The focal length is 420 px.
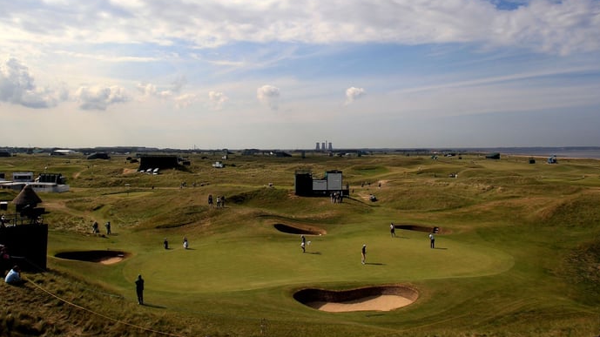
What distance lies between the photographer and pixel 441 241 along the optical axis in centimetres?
4468

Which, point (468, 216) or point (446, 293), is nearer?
point (446, 293)

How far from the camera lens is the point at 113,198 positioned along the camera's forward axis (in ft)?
242

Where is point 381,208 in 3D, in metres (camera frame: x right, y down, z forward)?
(12.60, 6.18, 64.94)

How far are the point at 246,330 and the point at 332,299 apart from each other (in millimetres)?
8409

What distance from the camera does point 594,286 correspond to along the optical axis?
31264 mm

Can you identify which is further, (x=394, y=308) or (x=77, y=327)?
(x=394, y=308)

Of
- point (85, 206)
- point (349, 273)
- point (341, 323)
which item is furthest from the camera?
point (85, 206)

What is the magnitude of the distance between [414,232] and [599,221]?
19692mm

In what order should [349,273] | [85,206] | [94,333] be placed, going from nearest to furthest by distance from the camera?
[94,333] → [349,273] → [85,206]

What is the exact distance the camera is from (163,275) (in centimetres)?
3143

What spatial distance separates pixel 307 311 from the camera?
2443cm

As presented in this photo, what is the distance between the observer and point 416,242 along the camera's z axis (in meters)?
44.0

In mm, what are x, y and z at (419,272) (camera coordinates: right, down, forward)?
(9065, 7945, 32138)

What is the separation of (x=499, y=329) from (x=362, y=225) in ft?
103

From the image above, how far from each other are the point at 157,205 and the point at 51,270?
1546 inches

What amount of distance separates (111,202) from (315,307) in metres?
54.1

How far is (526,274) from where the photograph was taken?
3237cm

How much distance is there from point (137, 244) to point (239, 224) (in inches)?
454

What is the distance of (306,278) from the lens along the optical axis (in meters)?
30.5

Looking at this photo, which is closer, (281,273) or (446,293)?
(446,293)

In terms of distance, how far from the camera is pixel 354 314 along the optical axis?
976 inches

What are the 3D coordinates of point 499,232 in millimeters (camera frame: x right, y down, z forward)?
(22589, 7314, 47695)
